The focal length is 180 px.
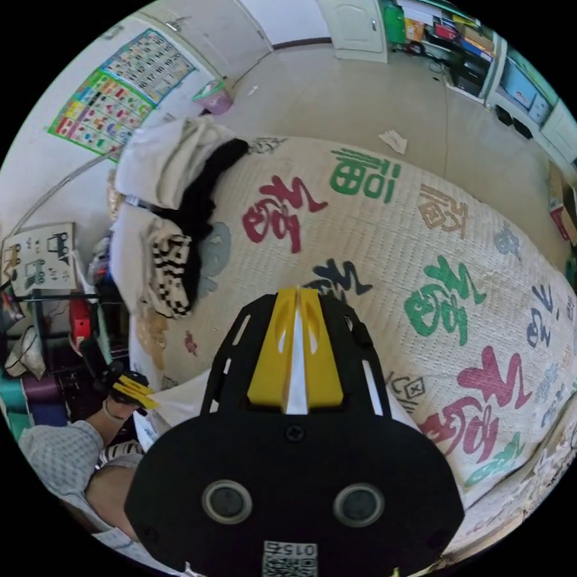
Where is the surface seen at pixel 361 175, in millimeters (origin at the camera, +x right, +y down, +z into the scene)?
(97, -154, 209)

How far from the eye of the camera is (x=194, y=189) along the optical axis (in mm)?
245

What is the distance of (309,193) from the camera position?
23.0cm

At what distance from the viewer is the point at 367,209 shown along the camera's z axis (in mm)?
205

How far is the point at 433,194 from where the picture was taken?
179mm

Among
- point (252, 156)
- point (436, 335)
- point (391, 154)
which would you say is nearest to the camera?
point (436, 335)

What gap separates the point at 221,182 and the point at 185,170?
0.082 meters

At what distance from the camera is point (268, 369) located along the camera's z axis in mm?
68

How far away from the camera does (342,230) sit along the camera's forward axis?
21.5 cm

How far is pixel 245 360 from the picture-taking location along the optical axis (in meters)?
0.071

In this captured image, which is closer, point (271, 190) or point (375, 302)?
point (375, 302)

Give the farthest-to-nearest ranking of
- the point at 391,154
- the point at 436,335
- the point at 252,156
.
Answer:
the point at 252,156 → the point at 391,154 → the point at 436,335

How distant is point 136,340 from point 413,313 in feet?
2.084

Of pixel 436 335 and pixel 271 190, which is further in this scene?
pixel 271 190

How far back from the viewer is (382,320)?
193mm

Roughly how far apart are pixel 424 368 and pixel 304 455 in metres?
0.214

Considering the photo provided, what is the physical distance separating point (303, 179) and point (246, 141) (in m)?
0.137

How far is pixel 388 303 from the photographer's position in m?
0.192

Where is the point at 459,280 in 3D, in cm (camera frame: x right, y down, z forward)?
(20.7, -1.1, 16.3)

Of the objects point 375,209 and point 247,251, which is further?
point 247,251

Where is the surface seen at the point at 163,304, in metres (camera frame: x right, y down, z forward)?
(-0.219, 0.026, 0.277)

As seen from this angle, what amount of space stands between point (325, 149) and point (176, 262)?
0.285 metres

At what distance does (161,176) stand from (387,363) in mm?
399
